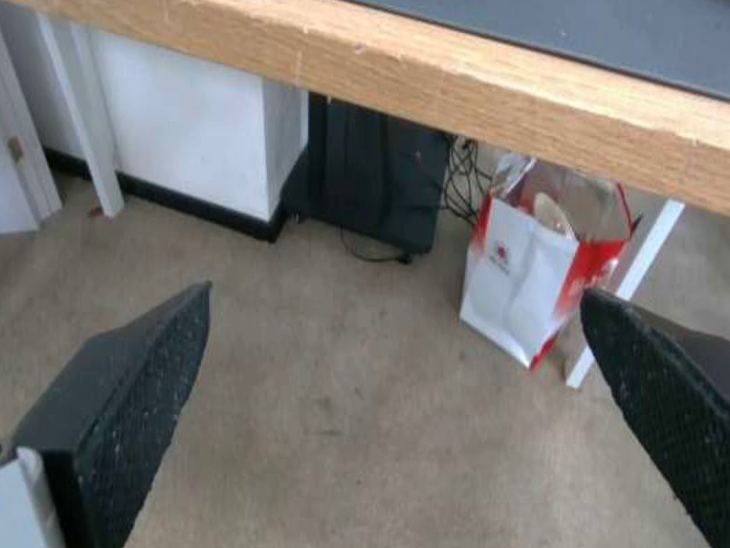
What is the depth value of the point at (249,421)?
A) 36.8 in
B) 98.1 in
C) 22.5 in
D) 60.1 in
A
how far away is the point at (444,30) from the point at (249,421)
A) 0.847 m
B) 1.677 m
A
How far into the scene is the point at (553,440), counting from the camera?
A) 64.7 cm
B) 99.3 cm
B
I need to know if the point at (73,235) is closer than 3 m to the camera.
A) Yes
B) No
A
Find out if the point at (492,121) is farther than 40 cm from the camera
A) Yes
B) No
B
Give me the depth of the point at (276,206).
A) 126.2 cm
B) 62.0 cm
A
